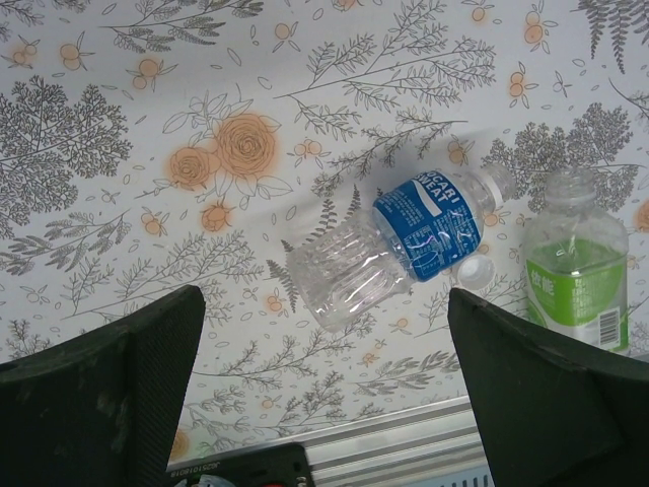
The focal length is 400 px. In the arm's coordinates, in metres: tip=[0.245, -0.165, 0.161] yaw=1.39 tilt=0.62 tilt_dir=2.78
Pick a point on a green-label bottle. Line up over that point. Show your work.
Green-label bottle: at (576, 274)
Going straight down, the gripper lands at: (301, 217)
Gap right in the picture ≈ 0.186 m
Gap up in the picture ≈ -0.035 m
Picture right, in the arm's axes = (cos(yaw), sin(yaw)) = (cos(1.39), sin(1.39)) = (0.180, 0.984)
Picture up, in the arm's axes = (-sin(yaw), cos(yaw)) = (-0.984, 0.180)
Move = gap right · picture right + gap up · picture up = 0.186 · (0.180, 0.984) + (-0.035) · (-0.984, 0.180) = (0.068, 0.177) m
New position = tip + move = (0.245, -0.165) + (0.068, 0.177) = (0.313, 0.012) m
Length of the move = √(0.068² + 0.177²) = 0.190 m
Lined up before moving (within 0.02 m)? 0.190 ≥ 0.02, so no
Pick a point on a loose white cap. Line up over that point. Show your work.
Loose white cap: at (475, 270)
Going straight down, the gripper lands at: (301, 217)
Gap right in the picture ≈ 0.136 m
Gap up in the picture ≈ -0.045 m
Picture right, in the arm's axes = (cos(yaw), sin(yaw)) = (cos(1.39), sin(1.39)) = (0.180, 0.984)
Picture up, in the arm's axes = (-sin(yaw), cos(yaw)) = (-0.984, 0.180)
Move = gap right · picture right + gap up · picture up = 0.136 · (0.180, 0.984) + (-0.045) · (-0.984, 0.180) = (0.069, 0.126) m
New position = tip + move = (0.245, -0.165) + (0.069, 0.126) = (0.314, -0.039) m
Length of the move = √(0.069² + 0.126²) = 0.144 m
Lined up before moving (within 0.02 m)? 0.144 ≥ 0.02, so no
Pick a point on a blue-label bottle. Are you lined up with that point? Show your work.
Blue-label bottle: at (426, 228)
Going straight down, the gripper lands at: (301, 217)
Gap right in the picture ≈ 0.074 m
Gap up in the picture ≈ 0.002 m
Picture right, in the arm's axes = (cos(yaw), sin(yaw)) = (cos(1.39), sin(1.39)) = (0.180, 0.984)
Picture up, in the arm's axes = (-sin(yaw), cos(yaw)) = (-0.984, 0.180)
Move = gap right · picture right + gap up · picture up = 0.074 · (0.180, 0.984) + 0.002 · (-0.984, 0.180) = (0.011, 0.073) m
New position = tip + move = (0.245, -0.165) + (0.011, 0.073) = (0.256, -0.092) m
Length of the move = √(0.011² + 0.073²) = 0.074 m
Lined up (within 0.02 m)? 0.074 ≥ 0.02, so no
